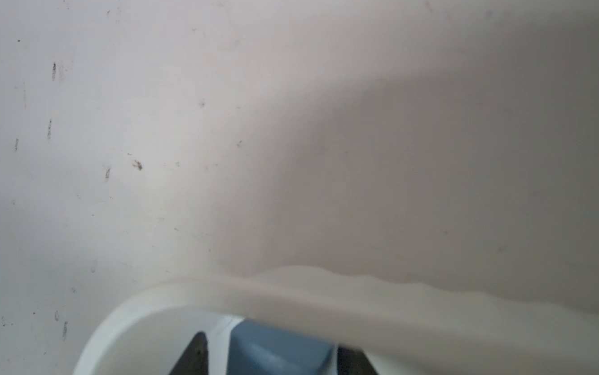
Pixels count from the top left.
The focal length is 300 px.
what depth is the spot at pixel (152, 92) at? around 14.7 cm
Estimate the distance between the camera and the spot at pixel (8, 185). around 19.5 cm
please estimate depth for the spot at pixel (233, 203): around 13.1 cm
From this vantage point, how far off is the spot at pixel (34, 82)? around 18.4 cm
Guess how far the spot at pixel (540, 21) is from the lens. around 9.5 cm
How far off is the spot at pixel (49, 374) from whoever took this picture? around 17.8 cm
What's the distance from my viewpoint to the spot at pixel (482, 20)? around 10.0 cm
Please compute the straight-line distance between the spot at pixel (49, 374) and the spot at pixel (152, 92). around 17.7 cm
